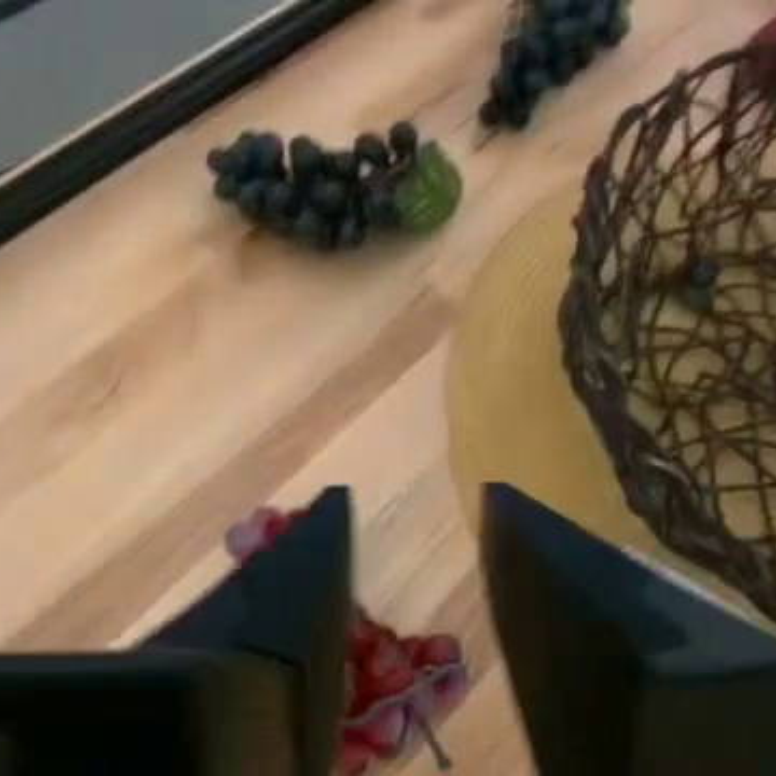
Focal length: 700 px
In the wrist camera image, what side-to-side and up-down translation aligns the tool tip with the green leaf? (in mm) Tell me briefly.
35 mm right and 32 mm up, roughly.
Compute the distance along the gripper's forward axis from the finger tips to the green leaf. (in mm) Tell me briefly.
314 mm forward.
